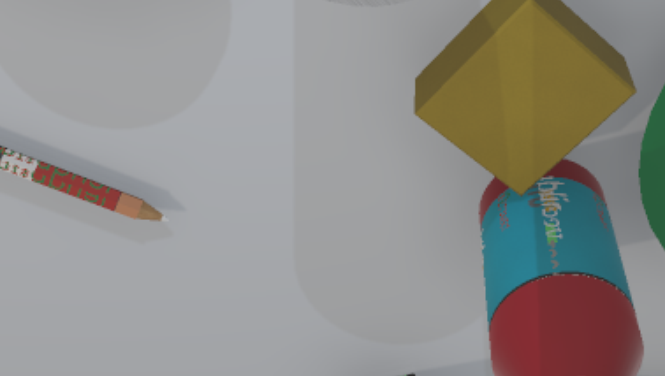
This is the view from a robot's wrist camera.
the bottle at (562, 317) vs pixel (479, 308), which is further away pixel (479, 308)
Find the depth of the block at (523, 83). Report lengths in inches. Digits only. 13.8
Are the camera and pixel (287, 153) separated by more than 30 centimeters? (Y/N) Y.
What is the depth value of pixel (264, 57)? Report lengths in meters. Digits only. 0.386
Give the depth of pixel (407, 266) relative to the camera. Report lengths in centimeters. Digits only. 43.2
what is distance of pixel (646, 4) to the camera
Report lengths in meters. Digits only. 0.364
